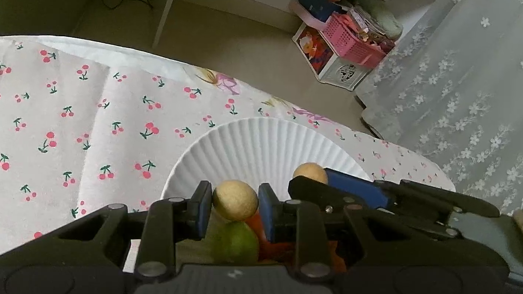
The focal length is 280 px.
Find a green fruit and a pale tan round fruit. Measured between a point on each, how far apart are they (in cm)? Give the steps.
Green fruit: at (237, 242), depth ~ 14.8 cm
Pale tan round fruit: at (234, 199), depth ~ 14.3 cm
Difference across the image ~ 2.8 cm
Depth difference = 14.8 - 14.3 = 0.5 cm
Total distance = sqrt(difference across the image**2 + depth difference**2) = sqrt(2.8**2 + 0.5**2) = 2.8 cm
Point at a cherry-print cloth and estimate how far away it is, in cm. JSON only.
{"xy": [39, 131], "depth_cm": 17.4}
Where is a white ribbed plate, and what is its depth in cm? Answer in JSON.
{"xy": [243, 142], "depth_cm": 20.7}
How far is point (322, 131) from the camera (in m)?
0.321
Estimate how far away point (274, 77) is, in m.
1.026
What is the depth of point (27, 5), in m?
0.253
